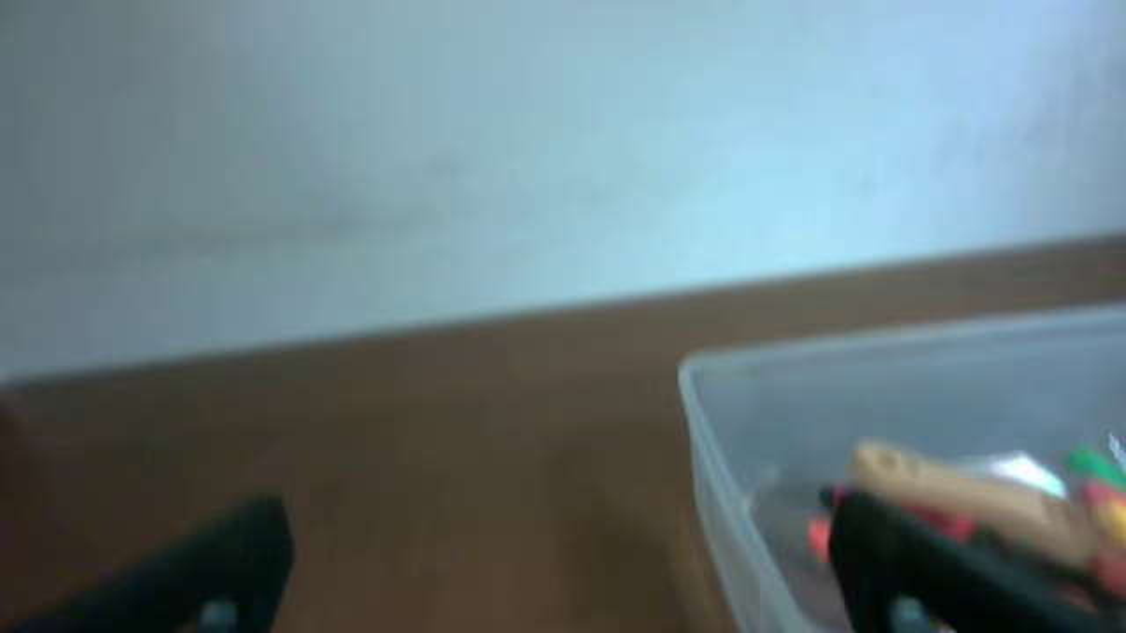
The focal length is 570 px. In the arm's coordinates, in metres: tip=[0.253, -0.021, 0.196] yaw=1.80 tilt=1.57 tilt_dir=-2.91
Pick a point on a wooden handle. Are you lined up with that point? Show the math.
Wooden handle: pixel (1042, 521)
Where the gripper would land if it went straight down: below the picture
Offset right in the picture ≈ 0.227 m
Offset up in the picture ≈ 0.141 m
Picture right, in the arm's axes = (cos(yaw), sin(yaw)) = (cos(1.80), sin(1.80)) = (-0.227, 0.974)
Picture up, in the arm's axes = (-sin(yaw), cos(yaw)) = (-0.974, -0.227)
Move = offset right × picture right + offset up × picture up = 0.227 × (-0.227, 0.974) + 0.141 × (-0.974, -0.227) = (-0.189, 0.189) m
Target = tip + move = (0.253, -0.021) + (-0.189, 0.189) = (0.064, 0.168) m
Length of the move = √((-0.189)² + 0.189²) = 0.267 m
Lined up (within 0.02 m)? 0.267 ≥ 0.02, so no
